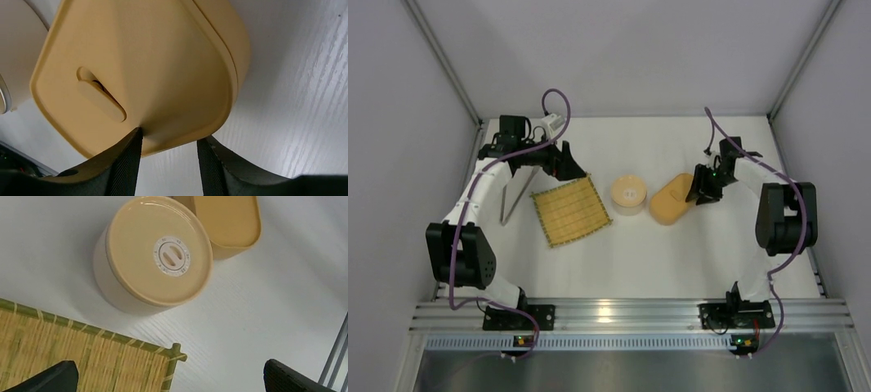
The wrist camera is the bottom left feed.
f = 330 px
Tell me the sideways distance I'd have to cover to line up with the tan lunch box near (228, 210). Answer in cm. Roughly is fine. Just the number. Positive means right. 7
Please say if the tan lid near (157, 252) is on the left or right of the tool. left
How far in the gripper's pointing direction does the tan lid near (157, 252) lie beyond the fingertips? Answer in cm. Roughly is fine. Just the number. 18
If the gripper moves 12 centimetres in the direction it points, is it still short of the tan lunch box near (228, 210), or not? Yes
